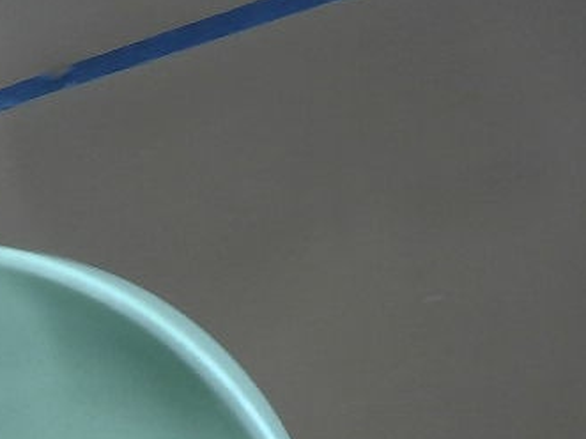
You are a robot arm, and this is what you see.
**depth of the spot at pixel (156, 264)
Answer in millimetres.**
355 mm.

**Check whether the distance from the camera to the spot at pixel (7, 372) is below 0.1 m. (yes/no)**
No.

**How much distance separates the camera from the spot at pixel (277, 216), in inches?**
13.0 in.

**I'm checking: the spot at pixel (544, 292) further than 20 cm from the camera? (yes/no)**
Yes.

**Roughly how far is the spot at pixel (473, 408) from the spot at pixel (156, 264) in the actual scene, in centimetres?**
14.2 cm.

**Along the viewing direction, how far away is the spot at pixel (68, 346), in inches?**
7.7 in.

